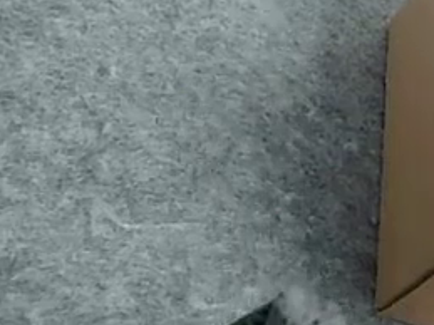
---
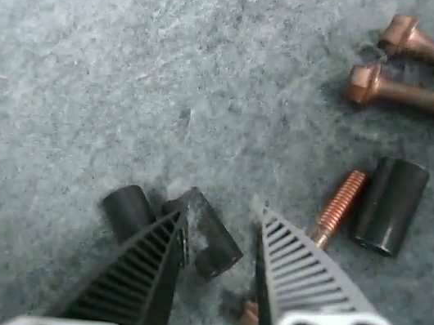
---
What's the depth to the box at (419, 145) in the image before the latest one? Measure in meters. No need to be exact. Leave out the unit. 0.25
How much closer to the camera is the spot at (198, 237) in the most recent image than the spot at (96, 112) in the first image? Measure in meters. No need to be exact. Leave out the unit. 0.10
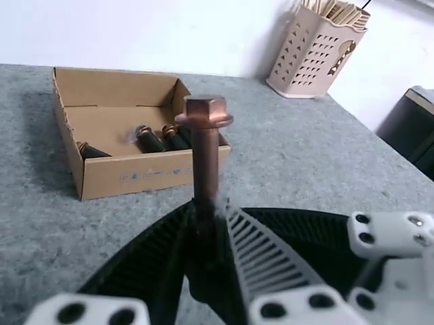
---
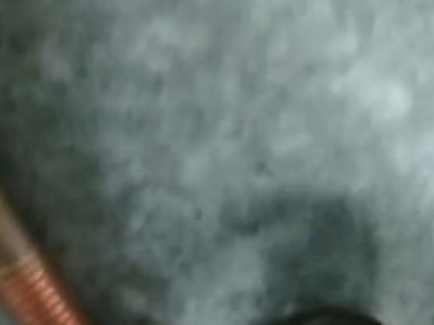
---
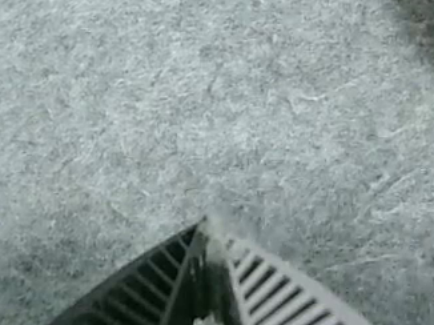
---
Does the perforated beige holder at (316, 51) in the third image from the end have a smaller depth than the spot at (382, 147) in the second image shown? no
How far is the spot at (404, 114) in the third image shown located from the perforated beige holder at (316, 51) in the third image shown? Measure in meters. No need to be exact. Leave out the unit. 0.72
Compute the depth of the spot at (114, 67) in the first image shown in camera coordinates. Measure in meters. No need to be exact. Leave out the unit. 0.26
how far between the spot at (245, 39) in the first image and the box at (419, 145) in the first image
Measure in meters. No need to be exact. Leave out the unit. 0.08
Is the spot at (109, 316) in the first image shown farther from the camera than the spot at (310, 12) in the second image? yes
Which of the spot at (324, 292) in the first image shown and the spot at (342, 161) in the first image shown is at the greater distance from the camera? spot at (342, 161) in the first image shown
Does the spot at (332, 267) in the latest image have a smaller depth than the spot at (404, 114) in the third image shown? yes
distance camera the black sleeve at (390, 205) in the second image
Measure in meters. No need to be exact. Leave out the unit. 0.13
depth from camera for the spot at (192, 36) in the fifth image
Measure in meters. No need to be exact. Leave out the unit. 0.27
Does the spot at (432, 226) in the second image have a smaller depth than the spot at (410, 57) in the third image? yes
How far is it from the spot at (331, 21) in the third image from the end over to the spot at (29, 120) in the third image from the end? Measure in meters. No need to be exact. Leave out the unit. 0.48
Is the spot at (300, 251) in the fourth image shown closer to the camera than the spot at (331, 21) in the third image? yes
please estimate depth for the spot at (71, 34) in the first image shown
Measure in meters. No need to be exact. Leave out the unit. 0.26
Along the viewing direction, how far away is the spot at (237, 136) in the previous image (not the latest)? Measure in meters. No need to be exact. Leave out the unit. 0.11
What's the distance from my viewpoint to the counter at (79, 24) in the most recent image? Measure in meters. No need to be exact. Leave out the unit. 0.28
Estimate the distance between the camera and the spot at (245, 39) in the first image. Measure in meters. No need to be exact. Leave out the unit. 0.29
